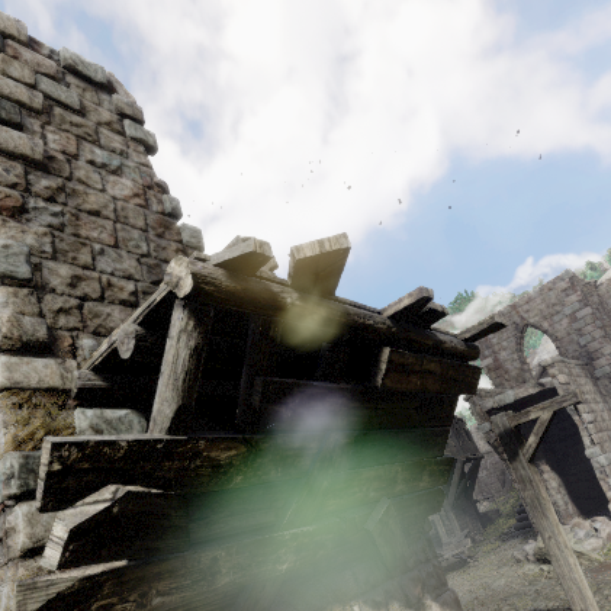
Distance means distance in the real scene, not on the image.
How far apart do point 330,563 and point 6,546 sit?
339 cm

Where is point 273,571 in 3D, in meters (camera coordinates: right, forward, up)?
(-0.31, 4.26, -2.63)

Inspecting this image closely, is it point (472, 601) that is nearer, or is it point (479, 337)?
point (479, 337)

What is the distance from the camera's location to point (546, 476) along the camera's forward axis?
20383 millimetres

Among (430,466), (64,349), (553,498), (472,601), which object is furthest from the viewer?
(553,498)

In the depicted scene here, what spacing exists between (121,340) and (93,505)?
157cm

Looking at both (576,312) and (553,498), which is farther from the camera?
(576,312)

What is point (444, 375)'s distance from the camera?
6271 millimetres

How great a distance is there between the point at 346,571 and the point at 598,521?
15.9 metres

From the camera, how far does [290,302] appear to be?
4.03m

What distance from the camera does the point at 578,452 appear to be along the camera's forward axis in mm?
21413

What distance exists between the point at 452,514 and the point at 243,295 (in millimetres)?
28780

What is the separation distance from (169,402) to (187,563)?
141 cm

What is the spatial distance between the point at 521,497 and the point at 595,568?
224 inches

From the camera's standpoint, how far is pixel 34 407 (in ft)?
13.1

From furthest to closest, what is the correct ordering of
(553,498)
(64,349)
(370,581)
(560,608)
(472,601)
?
(553,498) → (472,601) → (560,608) → (370,581) → (64,349)

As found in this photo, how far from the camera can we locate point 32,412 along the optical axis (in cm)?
397

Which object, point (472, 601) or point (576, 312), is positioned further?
point (576, 312)

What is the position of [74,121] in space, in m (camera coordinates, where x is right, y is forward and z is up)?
(-2.98, 6.44, 2.32)

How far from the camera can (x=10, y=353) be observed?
4136mm

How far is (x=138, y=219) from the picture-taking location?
6.28 meters

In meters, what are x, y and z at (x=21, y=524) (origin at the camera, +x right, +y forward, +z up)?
(-2.19, 3.42, -1.70)

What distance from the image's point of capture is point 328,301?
4.49 metres
